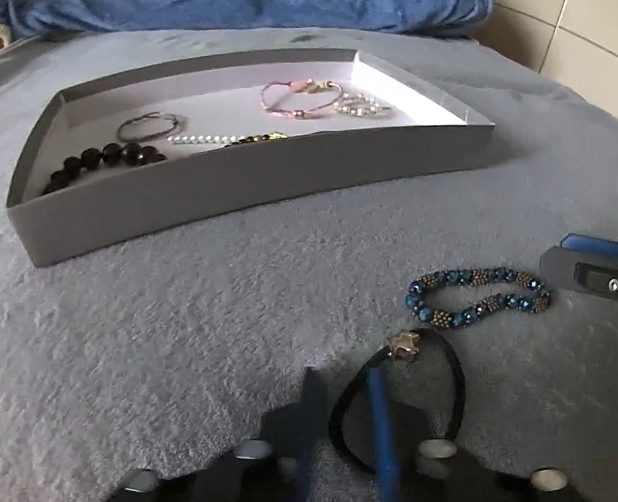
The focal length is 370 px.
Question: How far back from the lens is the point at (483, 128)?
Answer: Around 21.9 centimeters.

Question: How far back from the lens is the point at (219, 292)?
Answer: Around 14.3 centimeters.

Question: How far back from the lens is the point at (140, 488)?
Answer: Around 6.2 centimeters.

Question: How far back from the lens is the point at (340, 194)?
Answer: Around 19.9 centimeters.

